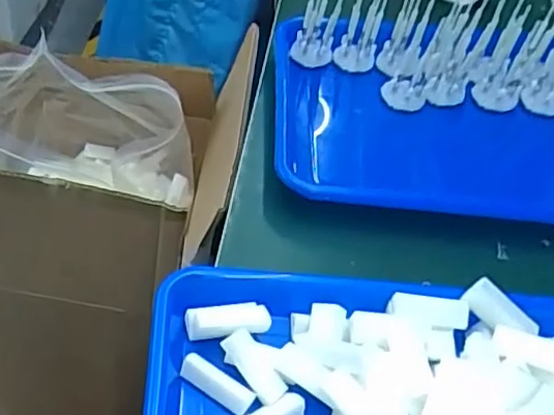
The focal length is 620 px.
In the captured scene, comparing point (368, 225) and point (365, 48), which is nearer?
point (368, 225)

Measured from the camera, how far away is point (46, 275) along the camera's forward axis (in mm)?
619

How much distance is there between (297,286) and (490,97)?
12.39 inches

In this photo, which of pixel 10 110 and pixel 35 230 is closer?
pixel 35 230

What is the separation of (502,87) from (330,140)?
0.512 feet

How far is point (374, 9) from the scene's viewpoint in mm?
624

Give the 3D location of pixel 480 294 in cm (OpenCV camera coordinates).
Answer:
(12.3, 5.6, 42.2)

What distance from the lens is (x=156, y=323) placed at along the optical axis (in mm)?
399

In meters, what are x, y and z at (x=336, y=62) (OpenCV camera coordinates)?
(0.051, -0.138, 0.636)

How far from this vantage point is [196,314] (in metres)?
0.390

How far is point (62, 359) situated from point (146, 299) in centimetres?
20.5

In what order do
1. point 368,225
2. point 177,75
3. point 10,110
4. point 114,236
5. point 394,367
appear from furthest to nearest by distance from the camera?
point 177,75 > point 10,110 > point 114,236 > point 368,225 > point 394,367

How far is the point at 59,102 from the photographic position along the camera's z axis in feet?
2.344

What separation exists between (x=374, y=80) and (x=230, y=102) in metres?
0.251

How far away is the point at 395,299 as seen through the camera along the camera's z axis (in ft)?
1.358

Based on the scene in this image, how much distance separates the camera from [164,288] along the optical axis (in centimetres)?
39.3

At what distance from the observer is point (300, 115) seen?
0.593 meters

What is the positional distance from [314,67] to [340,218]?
202mm

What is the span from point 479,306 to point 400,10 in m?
0.308

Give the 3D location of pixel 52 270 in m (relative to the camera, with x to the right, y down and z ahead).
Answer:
(-0.234, 0.066, 0.615)

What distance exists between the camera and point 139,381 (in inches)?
30.11

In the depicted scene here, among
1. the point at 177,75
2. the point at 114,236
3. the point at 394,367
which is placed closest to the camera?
the point at 394,367

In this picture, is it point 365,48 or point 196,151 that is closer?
point 365,48
